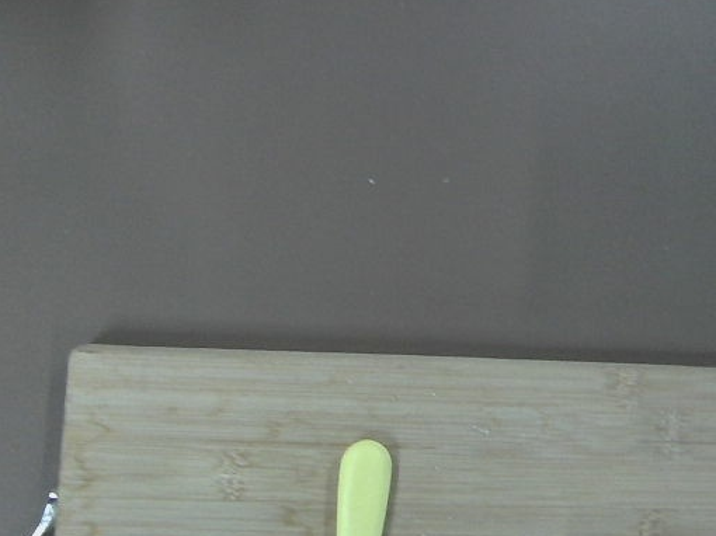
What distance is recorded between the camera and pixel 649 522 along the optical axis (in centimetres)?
26.8

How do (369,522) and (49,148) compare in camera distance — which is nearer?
(369,522)

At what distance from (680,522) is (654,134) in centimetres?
16.9

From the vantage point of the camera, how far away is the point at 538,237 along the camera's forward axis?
291 mm

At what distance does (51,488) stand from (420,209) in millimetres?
199

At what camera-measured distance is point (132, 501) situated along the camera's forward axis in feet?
0.885

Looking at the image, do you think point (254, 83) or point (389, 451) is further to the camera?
point (254, 83)

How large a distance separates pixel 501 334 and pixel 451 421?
0.151 ft

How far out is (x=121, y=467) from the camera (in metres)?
0.271

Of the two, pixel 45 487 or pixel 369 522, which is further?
pixel 45 487

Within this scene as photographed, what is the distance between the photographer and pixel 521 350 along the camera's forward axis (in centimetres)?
28.8

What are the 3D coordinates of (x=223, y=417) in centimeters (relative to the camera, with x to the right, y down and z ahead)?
(-5.5, 6.1, 27.1)

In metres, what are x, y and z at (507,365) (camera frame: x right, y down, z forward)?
(0.062, 0.041, 0.272)

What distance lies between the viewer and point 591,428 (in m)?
0.270

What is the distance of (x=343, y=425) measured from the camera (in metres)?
0.270

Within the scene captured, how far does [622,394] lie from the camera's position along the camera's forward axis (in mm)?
271

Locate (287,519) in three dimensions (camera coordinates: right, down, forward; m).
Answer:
(-0.029, 0.102, 0.269)

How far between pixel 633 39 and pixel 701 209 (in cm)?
8.4

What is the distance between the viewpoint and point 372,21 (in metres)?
0.294

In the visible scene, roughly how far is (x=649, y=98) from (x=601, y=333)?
0.362 ft

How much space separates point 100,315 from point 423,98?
0.171 meters
